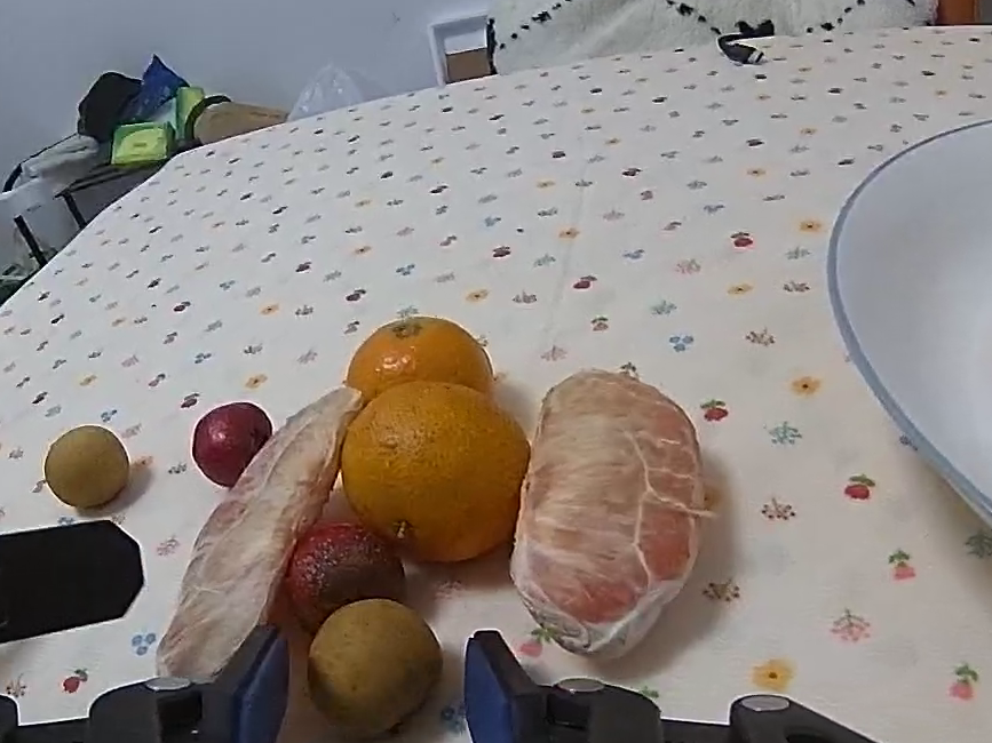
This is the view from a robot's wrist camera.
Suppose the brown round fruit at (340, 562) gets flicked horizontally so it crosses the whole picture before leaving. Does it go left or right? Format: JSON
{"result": "right"}
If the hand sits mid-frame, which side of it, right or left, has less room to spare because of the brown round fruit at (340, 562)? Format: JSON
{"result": "left"}
